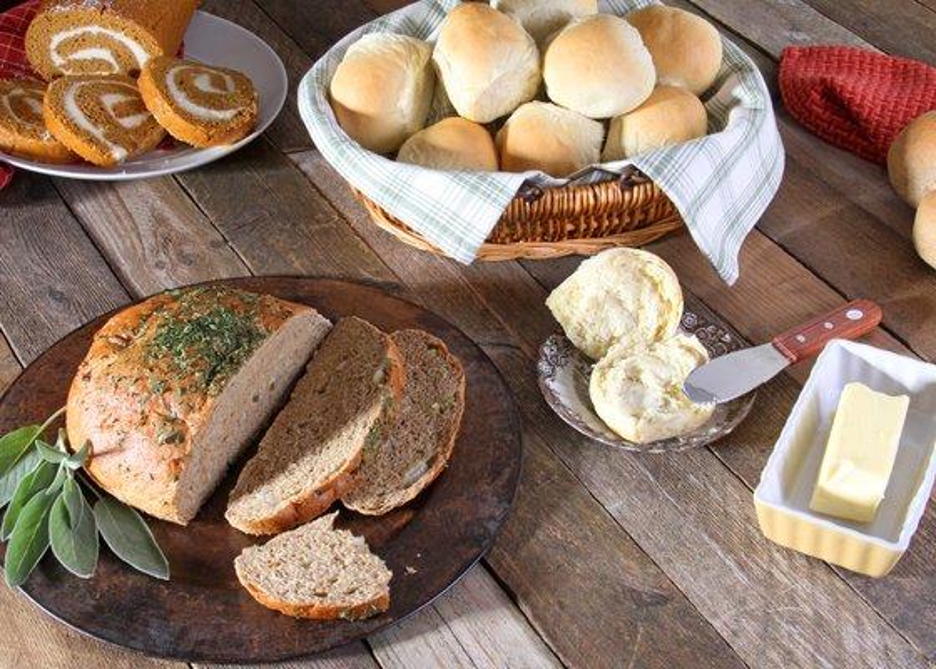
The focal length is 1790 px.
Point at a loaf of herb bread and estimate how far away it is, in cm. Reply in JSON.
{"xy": [184, 390], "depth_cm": 109.9}
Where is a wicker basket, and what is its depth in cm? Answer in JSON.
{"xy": [565, 219], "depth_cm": 127.4}
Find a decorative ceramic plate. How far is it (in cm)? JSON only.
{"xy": [582, 413], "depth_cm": 116.4}
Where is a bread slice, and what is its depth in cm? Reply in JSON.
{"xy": [320, 432], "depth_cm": 113.5}
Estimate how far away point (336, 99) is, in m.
1.31
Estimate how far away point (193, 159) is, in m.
1.42
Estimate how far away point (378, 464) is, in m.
1.12
